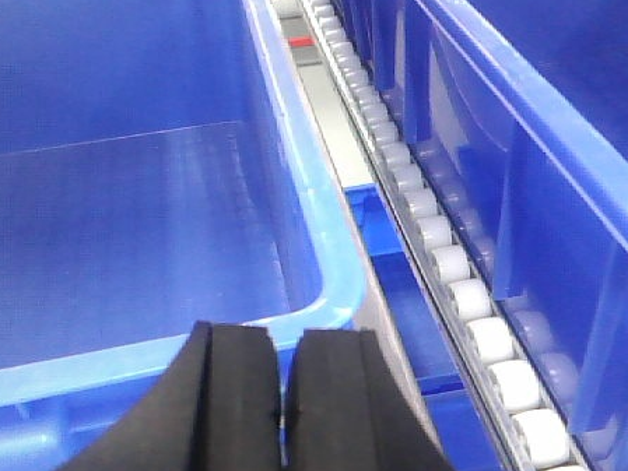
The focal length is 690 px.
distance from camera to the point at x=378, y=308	43.1 cm
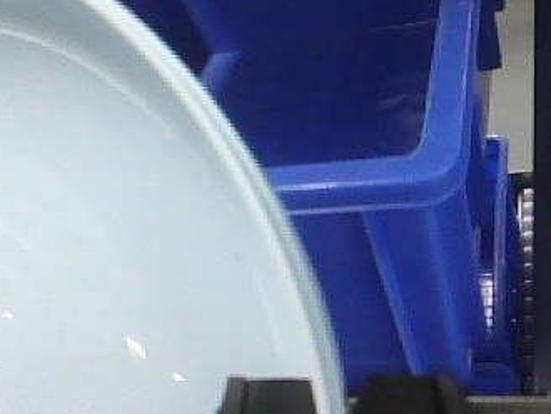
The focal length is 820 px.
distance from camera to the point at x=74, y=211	15.1 cm
